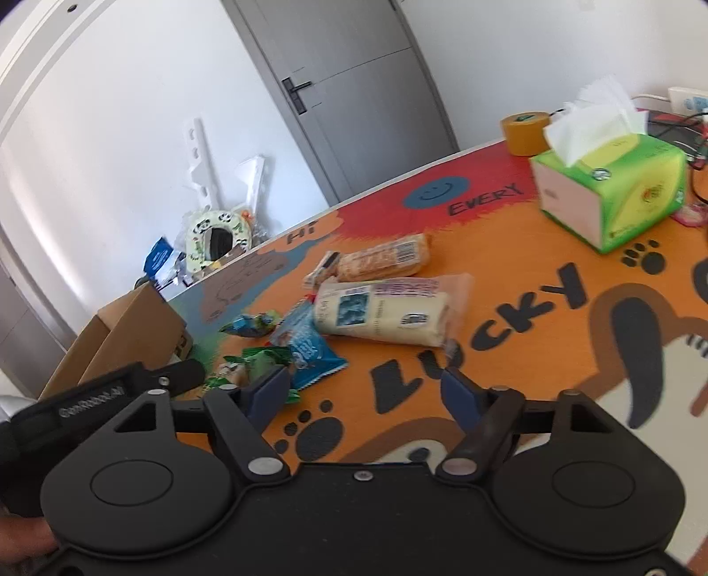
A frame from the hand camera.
I want to know how far the yellow tape roll seen at (x=525, y=129) is from the camera. Measure in m.
Answer:
0.378 m
Find the real distance, not the image one, between the long white packet seen at (x=385, y=317) and the blue packet seen at (x=308, y=350). Measure in m.
Answer:
0.061 m
Is the gap between the camera and the orange biscuit packet seen at (x=383, y=257) smaller than 0.2 m? Write 1 for yes and 0 for no.
Answer:
0
Is the spot at pixel (x=95, y=240) farther from the camera than the green tissue box seen at (x=615, y=186), or is it the other way around?
Answer:
the spot at pixel (x=95, y=240)
Identify the one closer to the camera: the spot at pixel (x=523, y=297) or the spot at pixel (x=156, y=177).
Answer:
the spot at pixel (x=523, y=297)
What's the distance to the long white packet seen at (x=385, y=317) from the camera position in m?
Answer:
0.226 m
